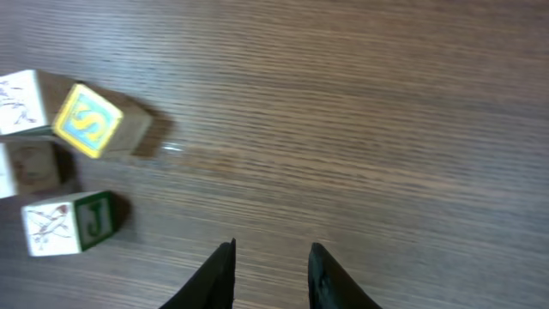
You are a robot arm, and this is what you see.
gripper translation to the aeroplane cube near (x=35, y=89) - 0.125 metres left / 0.042 metres up / 0.073 metres forward
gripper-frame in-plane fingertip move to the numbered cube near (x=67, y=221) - 0.111 metres left / 0.024 metres down
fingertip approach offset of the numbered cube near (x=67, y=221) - 0.048 metres
